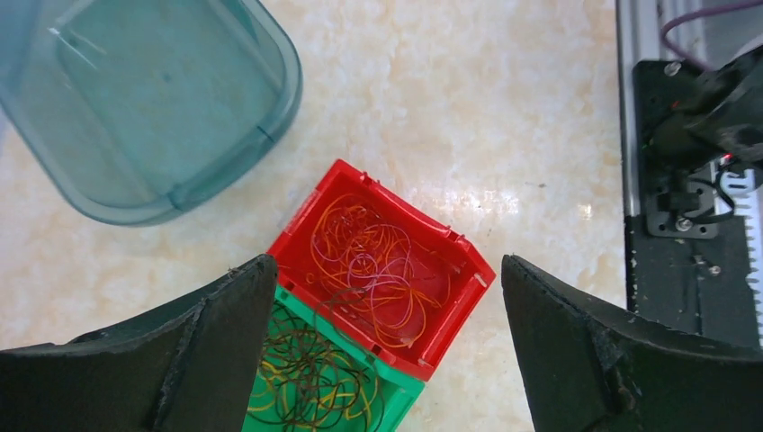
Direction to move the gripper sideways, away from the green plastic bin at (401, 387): left.
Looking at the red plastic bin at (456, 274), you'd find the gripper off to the left in this shot.
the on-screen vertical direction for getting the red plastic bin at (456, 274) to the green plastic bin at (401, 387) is down
